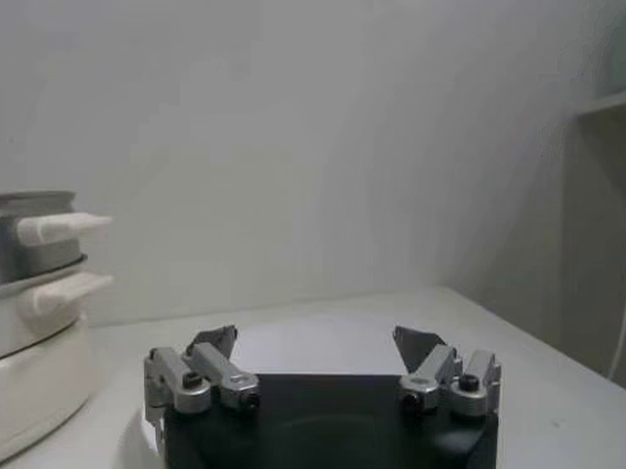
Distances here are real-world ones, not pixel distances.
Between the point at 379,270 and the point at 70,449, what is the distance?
0.532 m

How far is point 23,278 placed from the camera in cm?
34.0

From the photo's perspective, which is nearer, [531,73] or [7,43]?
[7,43]

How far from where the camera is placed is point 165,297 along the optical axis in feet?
2.320

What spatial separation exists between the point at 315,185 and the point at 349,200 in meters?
0.066

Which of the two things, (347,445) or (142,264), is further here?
(142,264)

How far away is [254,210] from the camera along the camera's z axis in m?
0.710

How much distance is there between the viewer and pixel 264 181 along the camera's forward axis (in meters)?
0.707

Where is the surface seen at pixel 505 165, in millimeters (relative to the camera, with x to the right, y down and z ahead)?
(347, -125, 766)

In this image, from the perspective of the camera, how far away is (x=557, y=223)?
2.609ft

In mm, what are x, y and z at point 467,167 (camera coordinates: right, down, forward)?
(275, -119, 756)

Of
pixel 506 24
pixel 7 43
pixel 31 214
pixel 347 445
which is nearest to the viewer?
pixel 347 445

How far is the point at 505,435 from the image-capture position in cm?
33.3

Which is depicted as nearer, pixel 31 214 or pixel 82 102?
pixel 31 214

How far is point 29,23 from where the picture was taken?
63.7 cm

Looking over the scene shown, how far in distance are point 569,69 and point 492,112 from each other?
0.531 feet

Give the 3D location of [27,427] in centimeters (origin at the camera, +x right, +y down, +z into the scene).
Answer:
(-24.3, 16.4, 34.2)

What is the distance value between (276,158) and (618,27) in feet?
2.143

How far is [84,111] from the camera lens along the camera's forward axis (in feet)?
2.170

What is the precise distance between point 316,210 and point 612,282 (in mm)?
599

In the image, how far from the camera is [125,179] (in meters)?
0.683

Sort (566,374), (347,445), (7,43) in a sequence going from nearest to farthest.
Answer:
(347,445) < (566,374) < (7,43)
